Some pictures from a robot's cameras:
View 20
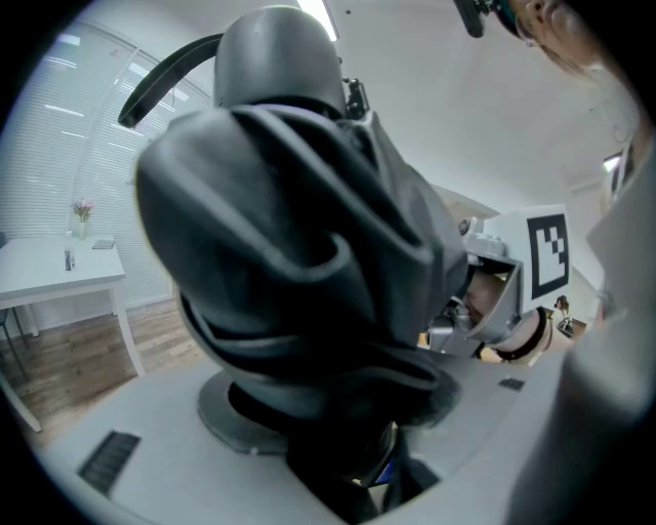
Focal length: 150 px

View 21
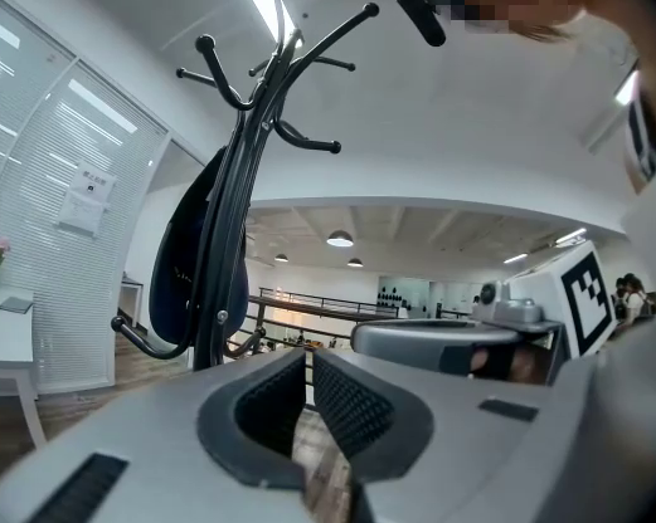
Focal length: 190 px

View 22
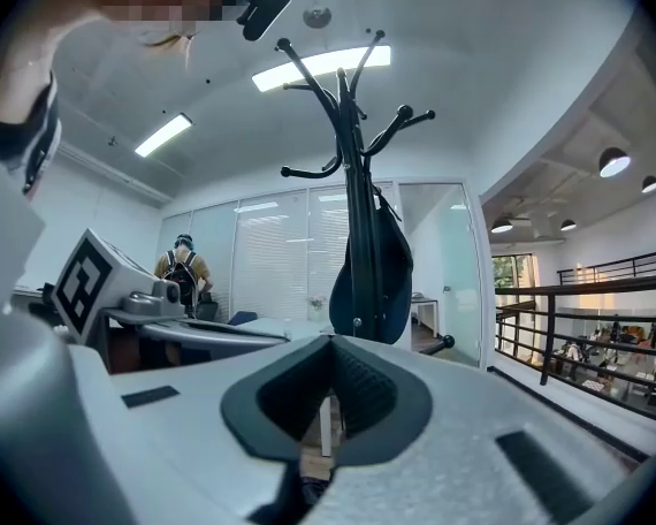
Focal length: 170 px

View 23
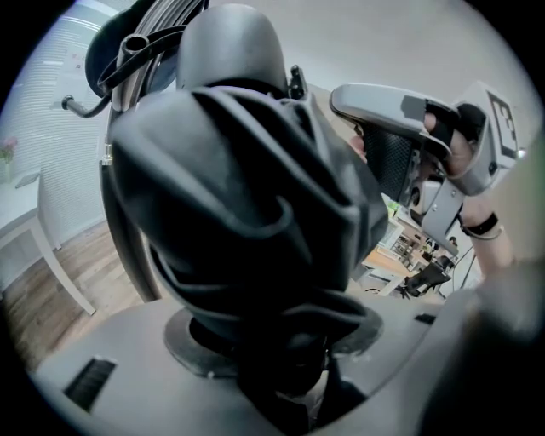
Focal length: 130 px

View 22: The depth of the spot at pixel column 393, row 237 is 0.3 m.
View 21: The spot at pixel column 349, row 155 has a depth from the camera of 2.1 m.
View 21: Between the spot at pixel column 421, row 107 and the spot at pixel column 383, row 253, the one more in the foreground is the spot at pixel column 421, row 107.
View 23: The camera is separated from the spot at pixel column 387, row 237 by 1.0 m.
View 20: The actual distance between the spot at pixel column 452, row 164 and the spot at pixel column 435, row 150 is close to 0.3 m.
